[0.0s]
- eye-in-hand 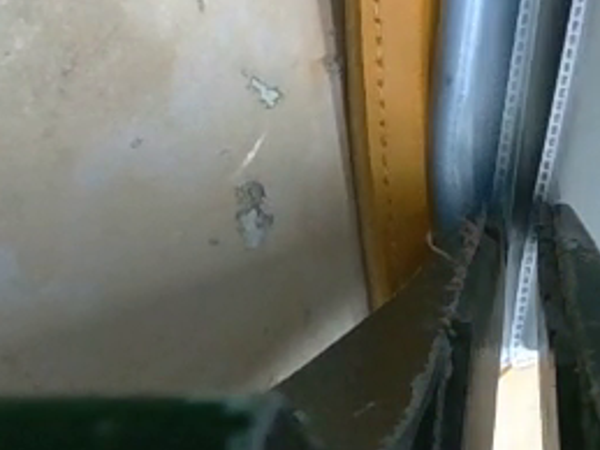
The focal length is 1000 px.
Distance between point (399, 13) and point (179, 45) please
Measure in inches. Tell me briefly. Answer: The estimated distance from point (179, 45) to point (399, 13) is 1.1 inches.
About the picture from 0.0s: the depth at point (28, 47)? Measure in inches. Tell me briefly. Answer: The distance between the lens and point (28, 47) is 3.9 inches.
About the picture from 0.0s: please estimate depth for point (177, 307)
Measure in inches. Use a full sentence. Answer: Relative to the camera, point (177, 307) sits at a depth of 4.8 inches.
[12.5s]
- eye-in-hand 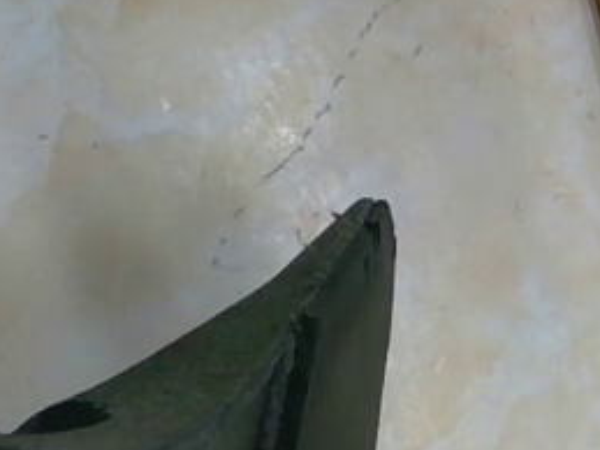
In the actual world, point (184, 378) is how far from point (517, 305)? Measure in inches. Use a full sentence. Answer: The direct distance between point (184, 378) and point (517, 305) works out to 5.7 inches.
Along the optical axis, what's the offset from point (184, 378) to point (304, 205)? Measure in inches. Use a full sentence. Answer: The depth of point (304, 205) exceeds that of point (184, 378) by 4.5 inches.
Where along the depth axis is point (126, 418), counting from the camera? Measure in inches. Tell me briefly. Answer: The range from the camera to point (126, 418) is 3.1 inches.
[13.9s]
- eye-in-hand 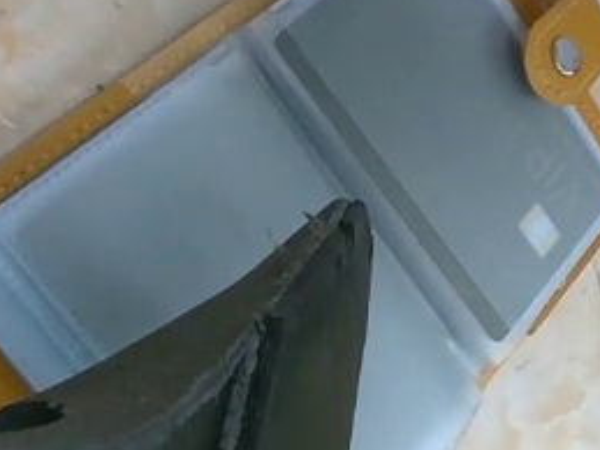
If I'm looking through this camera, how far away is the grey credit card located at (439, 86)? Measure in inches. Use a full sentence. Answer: The estimated depth of the grey credit card located at (439, 86) from the camera is 8.7 inches.
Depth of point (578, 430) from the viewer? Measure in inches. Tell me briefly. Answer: The depth at point (578, 430) is 9.9 inches.
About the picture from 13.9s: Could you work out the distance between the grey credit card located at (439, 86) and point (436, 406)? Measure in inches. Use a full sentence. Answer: The distance separating the grey credit card located at (439, 86) and point (436, 406) is roughly 2.7 inches.
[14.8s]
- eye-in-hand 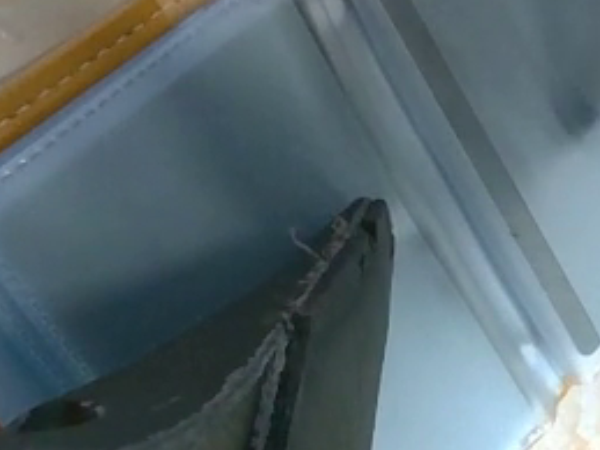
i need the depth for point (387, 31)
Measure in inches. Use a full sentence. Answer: Seen from the camera, point (387, 31) lies at a depth of 5.9 inches.
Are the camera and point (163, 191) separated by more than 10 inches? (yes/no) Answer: No.
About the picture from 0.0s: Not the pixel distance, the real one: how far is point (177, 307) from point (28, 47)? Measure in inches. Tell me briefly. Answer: The Euclidean distance from point (177, 307) to point (28, 47) measures 1.4 inches.
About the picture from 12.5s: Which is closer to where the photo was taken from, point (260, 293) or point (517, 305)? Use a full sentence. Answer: In the comparison between point (260, 293) and point (517, 305), the closer to the camera is point (260, 293).
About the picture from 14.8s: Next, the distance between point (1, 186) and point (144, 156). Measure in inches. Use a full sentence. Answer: The vector from point (1, 186) to point (144, 156) has a length of 0.7 inches.
